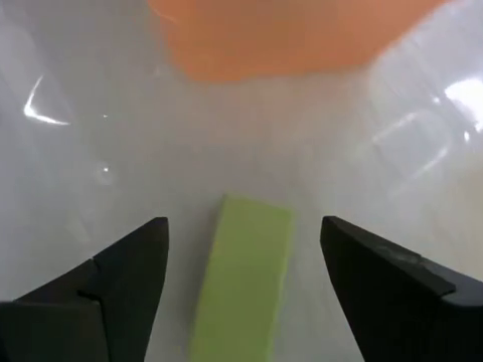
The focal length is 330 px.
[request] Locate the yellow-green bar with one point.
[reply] (243, 272)
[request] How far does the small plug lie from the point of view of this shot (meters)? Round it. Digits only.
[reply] Can't see any small plug.
